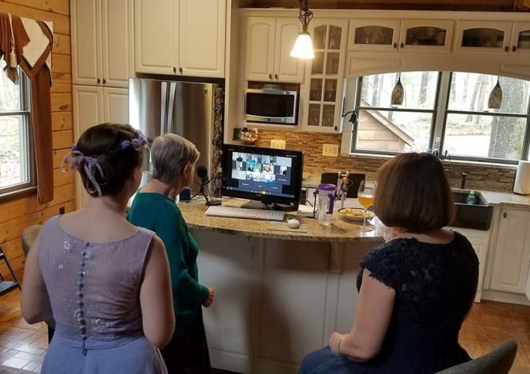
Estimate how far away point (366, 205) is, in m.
2.36
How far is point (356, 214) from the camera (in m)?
2.47
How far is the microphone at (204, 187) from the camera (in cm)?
267.6
